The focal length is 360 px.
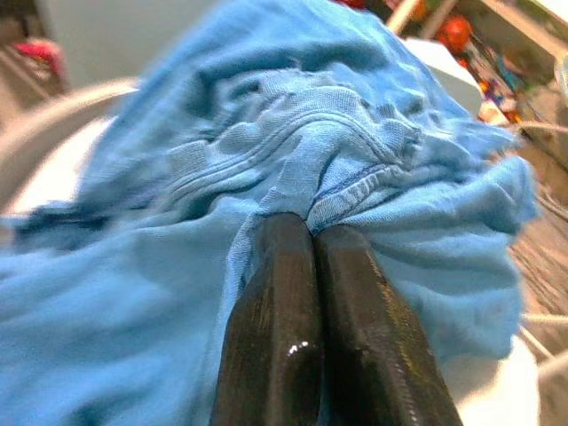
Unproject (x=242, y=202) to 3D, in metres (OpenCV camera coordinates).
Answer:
(-0.013, -0.003, 0.108)

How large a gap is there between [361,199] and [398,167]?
2.2cm

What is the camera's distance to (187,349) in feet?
0.325

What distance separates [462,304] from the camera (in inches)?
5.11

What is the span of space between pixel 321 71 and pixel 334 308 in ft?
0.396

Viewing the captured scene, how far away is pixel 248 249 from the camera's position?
97mm

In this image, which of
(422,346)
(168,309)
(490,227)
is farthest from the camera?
(490,227)

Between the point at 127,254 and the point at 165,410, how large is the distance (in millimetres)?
45

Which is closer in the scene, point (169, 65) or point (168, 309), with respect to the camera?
point (168, 309)

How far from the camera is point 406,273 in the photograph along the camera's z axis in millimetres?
116

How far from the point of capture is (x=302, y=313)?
0.060 meters

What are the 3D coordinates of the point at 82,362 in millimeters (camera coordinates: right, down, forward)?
(-55, 40, 97)

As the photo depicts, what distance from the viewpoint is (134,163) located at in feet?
0.490

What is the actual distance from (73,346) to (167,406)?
32 mm

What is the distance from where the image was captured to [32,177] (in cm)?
20.7

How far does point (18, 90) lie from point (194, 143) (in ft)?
3.520

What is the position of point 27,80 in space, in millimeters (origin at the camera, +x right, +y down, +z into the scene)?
(-687, -355, 948)

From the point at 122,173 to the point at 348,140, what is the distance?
96mm

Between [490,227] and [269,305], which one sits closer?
[269,305]

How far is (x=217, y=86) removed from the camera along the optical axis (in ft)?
0.514

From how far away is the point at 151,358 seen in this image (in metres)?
0.098

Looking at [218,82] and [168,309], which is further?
[218,82]

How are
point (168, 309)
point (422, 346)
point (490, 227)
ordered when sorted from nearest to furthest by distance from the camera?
point (422, 346), point (168, 309), point (490, 227)
